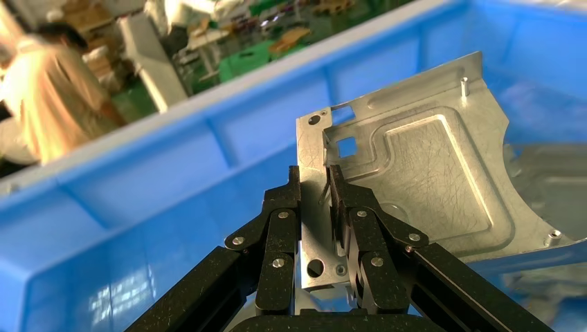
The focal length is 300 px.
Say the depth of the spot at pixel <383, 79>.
Roughly 355 millimetres
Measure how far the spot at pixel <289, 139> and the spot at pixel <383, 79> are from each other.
Roughly 132 millimetres
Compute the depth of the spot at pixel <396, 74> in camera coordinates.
Roughly 357 millimetres
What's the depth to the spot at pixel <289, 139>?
Roughly 361 millimetres
